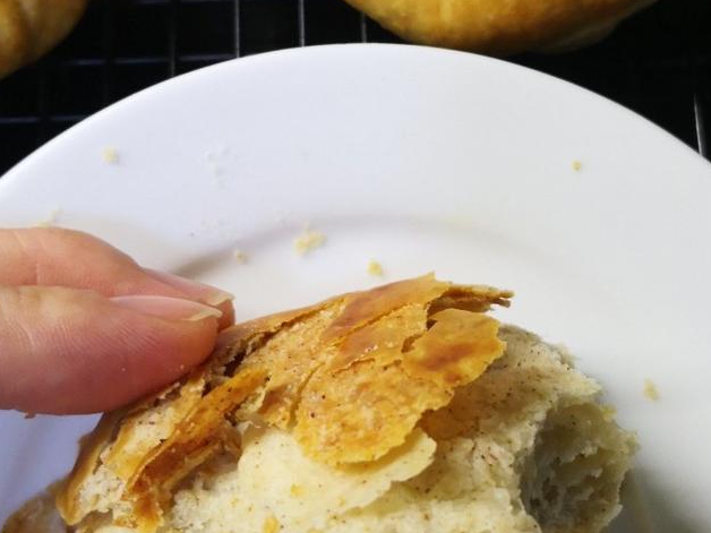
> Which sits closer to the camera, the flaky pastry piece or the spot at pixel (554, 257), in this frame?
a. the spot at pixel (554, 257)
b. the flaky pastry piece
b.
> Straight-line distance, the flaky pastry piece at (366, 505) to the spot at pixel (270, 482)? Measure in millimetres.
15 mm.
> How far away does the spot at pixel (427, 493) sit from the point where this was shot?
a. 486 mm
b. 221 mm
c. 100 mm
b.
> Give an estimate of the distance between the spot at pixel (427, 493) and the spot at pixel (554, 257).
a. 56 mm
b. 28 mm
a.
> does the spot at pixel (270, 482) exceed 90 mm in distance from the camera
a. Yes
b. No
a.
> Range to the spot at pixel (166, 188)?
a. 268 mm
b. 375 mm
a.
